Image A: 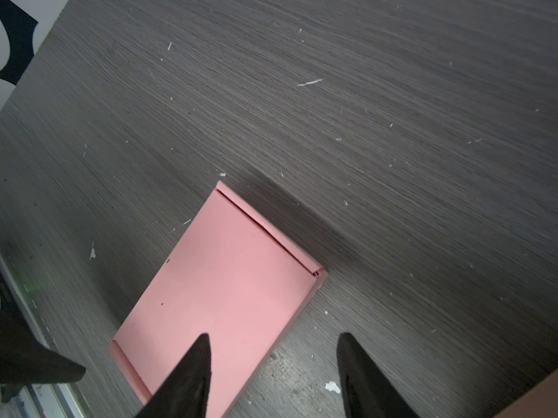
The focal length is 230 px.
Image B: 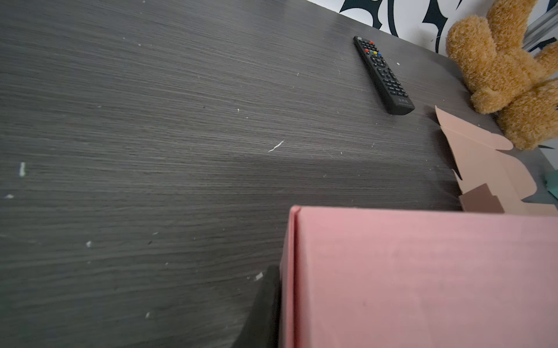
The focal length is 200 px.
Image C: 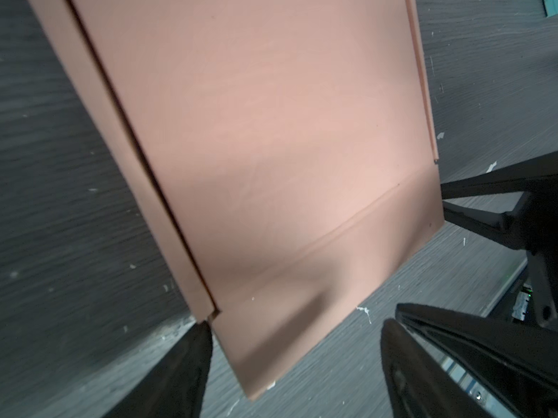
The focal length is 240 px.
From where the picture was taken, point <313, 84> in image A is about 22.1 centimeters away.
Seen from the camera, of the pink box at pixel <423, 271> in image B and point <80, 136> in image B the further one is point <80, 136> in image B.
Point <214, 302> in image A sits 16.8 centimeters from the camera.
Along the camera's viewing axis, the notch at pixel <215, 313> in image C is 8.7 centimeters out.
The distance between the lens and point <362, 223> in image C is 11.5 centimeters.
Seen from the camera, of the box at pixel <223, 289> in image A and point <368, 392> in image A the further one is the box at pixel <223, 289> in image A.
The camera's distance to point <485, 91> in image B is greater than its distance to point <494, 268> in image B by 33.9 centimeters.
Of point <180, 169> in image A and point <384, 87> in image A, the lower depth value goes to point <384, 87> in image A.
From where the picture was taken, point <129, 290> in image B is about 12.4 centimeters away.
